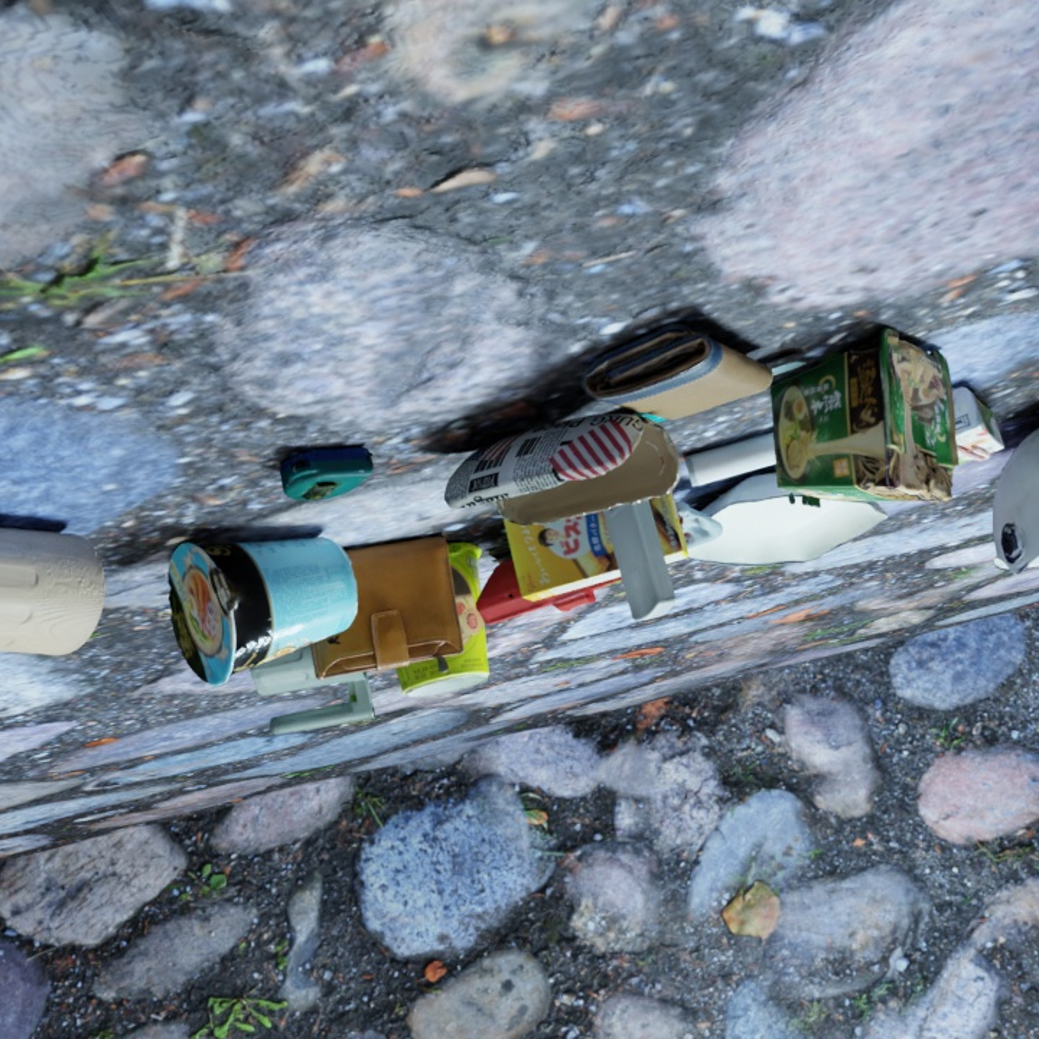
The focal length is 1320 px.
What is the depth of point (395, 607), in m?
1.120
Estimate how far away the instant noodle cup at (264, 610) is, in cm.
103.7
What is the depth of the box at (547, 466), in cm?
91.3
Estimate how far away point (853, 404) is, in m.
0.914
